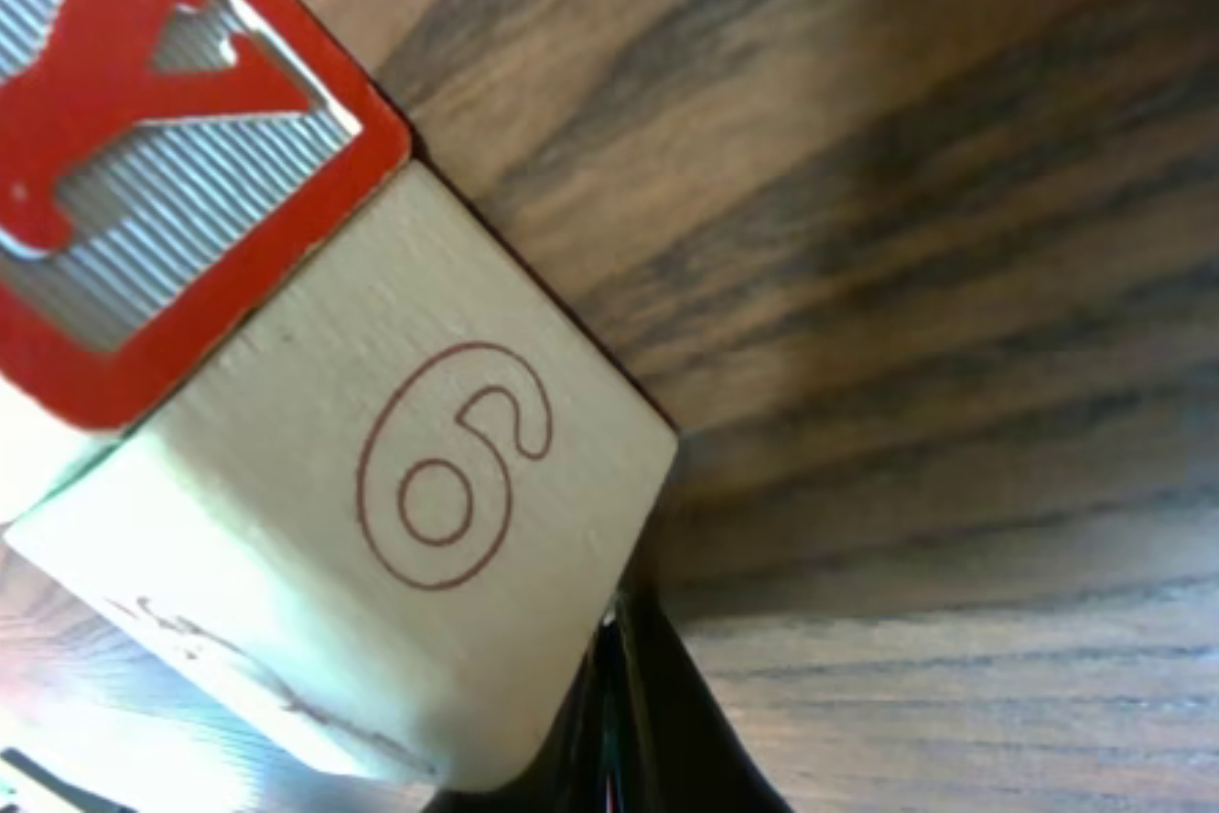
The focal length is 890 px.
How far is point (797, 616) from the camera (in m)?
0.088
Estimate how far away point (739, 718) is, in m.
0.108
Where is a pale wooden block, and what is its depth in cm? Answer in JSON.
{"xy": [350, 534], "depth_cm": 5.3}
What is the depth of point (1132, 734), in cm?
7.8
